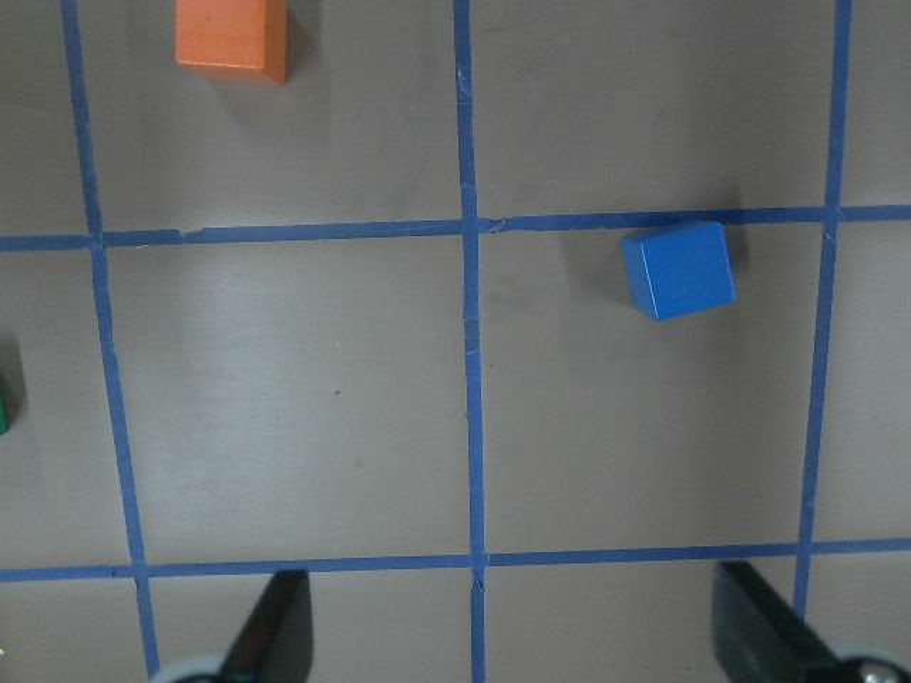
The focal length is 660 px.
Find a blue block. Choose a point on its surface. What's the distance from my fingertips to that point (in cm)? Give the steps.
Where the fingertips would meet: at (507, 579), depth: about 16.0 cm
Blue block: at (678, 266), depth: about 39.0 cm
Ahead = object depth - fingertip depth = 39.0 - 16.0 = 23.0 cm
Right of the fingertips: about 11.8 cm
Down from the fingertips: about -10.2 cm
Distance = sqrt(ahead^2 + right^2 + down^2) = sqrt(23.0^2 + 11.8^2 + (-10.2)^2) = 27.8 cm
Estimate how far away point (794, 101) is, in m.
0.420
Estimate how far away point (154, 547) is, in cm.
47.7
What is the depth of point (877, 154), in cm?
42.7
